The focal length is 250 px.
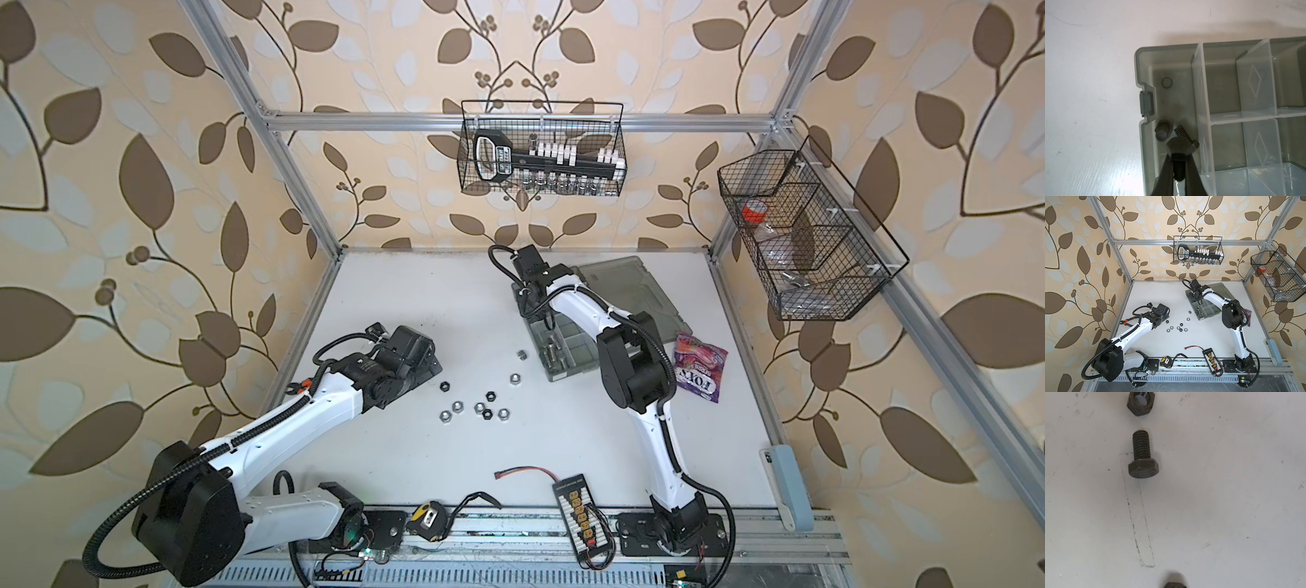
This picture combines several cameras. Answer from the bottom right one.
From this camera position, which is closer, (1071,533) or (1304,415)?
(1071,533)

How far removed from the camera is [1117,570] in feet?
0.619

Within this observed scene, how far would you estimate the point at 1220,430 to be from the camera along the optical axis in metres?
0.234

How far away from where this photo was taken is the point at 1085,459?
18.8cm

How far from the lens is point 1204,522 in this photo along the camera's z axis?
21.9 centimetres

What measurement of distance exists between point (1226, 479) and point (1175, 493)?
4.9cm

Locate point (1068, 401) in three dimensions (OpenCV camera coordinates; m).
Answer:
(-0.087, -0.067, 0.187)

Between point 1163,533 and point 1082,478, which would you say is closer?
point 1082,478

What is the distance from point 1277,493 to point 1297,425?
0.220 feet

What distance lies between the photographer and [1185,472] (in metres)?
0.217

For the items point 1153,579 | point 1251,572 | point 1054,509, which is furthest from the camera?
point 1251,572

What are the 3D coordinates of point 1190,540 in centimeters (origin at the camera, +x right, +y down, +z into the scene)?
(1.0, 4.0, 21.3)

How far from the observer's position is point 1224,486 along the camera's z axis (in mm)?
229

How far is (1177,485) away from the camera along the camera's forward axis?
21.4cm

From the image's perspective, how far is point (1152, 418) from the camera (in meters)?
0.211

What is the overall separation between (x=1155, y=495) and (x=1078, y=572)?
0.083 meters

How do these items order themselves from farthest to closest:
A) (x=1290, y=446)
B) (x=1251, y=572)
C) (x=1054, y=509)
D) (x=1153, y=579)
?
(x=1290, y=446), (x=1251, y=572), (x=1153, y=579), (x=1054, y=509)

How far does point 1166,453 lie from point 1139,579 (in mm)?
99

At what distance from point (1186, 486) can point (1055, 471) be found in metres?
0.110

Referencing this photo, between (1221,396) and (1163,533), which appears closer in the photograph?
(1163,533)

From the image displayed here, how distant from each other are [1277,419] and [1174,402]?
104 millimetres

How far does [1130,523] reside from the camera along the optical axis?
0.196m

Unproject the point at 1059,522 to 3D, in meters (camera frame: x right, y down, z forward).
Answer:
(-0.089, 0.024, 0.176)
